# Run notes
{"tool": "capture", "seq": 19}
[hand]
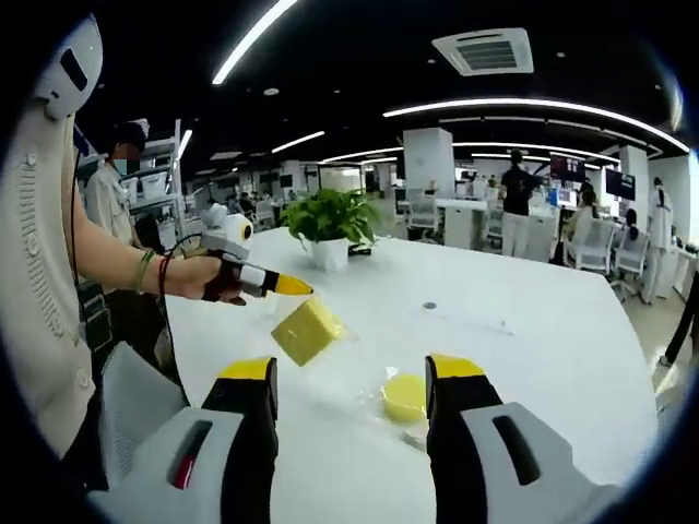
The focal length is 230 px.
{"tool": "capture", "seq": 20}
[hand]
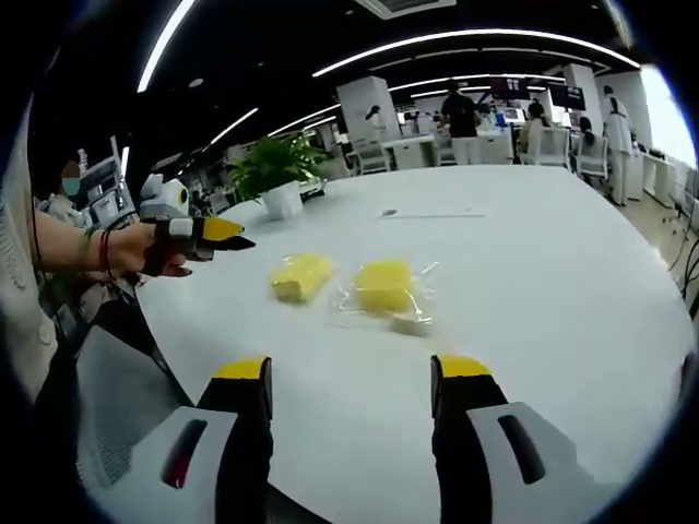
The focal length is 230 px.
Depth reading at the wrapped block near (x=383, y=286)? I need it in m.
0.29 m

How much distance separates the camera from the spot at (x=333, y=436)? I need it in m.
0.17 m

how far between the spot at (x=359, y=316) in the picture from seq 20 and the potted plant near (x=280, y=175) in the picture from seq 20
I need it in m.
0.65 m

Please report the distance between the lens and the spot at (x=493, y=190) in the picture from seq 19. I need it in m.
4.62 m

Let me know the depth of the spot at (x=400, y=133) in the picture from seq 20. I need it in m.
5.10 m

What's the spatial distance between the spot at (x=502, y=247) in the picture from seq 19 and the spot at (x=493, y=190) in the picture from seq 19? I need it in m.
2.98 m

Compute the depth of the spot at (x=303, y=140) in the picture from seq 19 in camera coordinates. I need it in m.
5.30 m

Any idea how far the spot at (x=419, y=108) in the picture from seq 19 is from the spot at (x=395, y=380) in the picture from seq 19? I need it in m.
4.60 m

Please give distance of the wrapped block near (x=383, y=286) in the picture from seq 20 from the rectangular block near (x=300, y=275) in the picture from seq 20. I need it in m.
0.15 m

